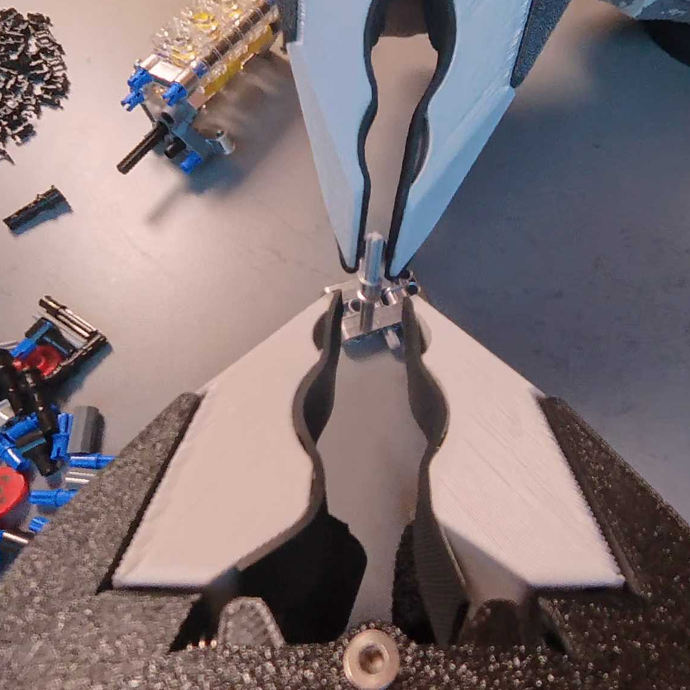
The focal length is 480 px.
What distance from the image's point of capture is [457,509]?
0.235ft

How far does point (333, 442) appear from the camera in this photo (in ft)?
0.583

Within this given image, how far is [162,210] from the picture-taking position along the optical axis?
0.216 metres

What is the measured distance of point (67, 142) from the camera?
22.7 centimetres

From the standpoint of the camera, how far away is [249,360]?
11.0 cm

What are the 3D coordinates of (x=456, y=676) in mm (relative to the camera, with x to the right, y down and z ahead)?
(12, 35, 49)

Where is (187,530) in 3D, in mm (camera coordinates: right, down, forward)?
(-22, 27, 71)

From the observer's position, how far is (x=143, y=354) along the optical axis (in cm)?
18.8

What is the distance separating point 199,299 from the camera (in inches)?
7.83

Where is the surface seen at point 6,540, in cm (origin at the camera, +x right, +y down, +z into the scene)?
(-10.1, 5.9, 15.3)

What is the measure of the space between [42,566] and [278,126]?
0.220m

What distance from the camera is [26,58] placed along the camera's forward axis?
0.243m

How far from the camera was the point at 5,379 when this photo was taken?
0.171 metres
